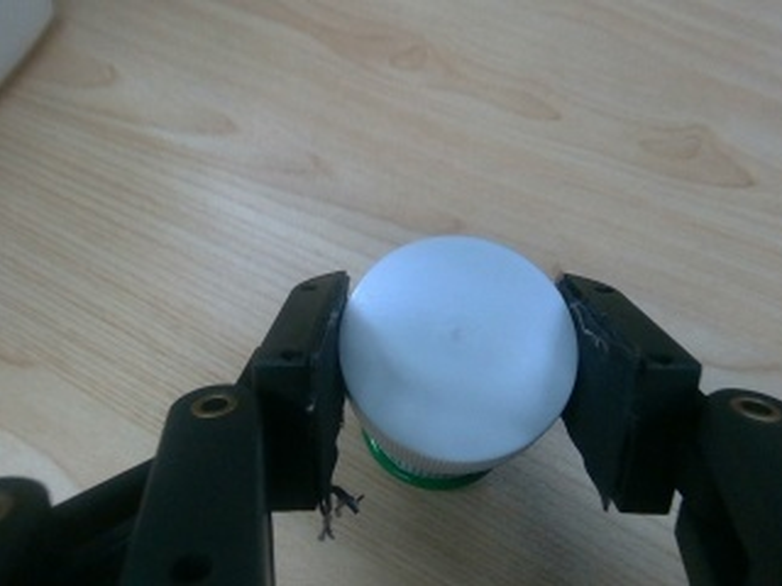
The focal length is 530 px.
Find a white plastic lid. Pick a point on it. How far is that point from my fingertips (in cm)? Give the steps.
Where the fingertips would meet: at (439, 323), depth ≈ 11.2 cm
White plastic lid: at (458, 328), depth ≈ 8.2 cm
Forward = object depth - fingertip depth = 8.2 - 11.2 = -3.0 cm
Right of the fingertips ≈ 0.1 cm
Down from the fingertips ≈ -0.1 cm
Distance = √(forward² + right² + down²) = √((-3.0)² + 0.1² + (-0.1)²) = 3.0 cm
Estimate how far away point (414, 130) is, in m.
0.181
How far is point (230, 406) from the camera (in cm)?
6.8
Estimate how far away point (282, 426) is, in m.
0.072
